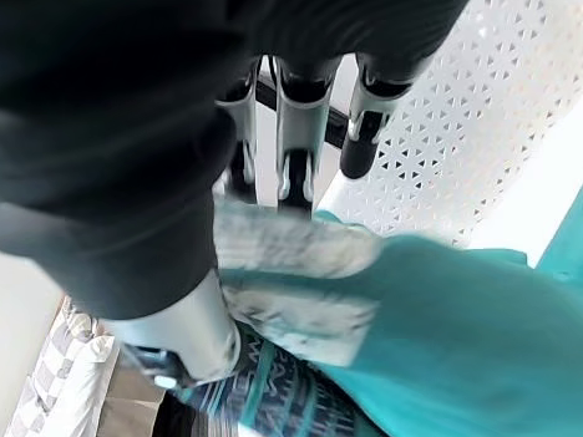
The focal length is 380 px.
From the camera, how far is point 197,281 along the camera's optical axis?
0.089 metres

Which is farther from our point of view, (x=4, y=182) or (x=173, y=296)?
(x=173, y=296)

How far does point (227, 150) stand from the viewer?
0.255 feet

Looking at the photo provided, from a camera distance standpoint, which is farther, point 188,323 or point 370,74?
point 370,74

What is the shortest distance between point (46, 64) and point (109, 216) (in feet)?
0.083

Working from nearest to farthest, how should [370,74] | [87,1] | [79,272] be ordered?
[87,1] < [79,272] < [370,74]

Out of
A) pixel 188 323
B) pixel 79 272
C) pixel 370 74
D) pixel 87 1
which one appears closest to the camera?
pixel 87 1

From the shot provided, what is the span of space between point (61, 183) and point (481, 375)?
0.461ft

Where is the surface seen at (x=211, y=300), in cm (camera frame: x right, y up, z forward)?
(-2.1, -2.2, 9.7)

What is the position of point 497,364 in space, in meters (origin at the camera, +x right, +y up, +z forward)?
(0.071, -0.051, 0.134)

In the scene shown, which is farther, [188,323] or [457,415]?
[457,415]

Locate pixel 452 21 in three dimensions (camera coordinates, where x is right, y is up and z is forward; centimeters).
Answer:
(3.4, 4.2, 8.9)

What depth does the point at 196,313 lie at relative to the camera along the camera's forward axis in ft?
0.307

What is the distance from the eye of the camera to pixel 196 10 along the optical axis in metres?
0.056

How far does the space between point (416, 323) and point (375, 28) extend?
0.094 metres

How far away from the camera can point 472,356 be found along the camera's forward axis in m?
0.133

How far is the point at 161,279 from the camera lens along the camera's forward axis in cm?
7.9

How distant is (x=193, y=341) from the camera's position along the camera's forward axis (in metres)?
0.098

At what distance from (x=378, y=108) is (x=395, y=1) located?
0.059 m

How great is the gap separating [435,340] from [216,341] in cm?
7.6

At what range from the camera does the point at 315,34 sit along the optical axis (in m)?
0.079

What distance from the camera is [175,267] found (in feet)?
0.260

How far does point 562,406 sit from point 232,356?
0.121 meters
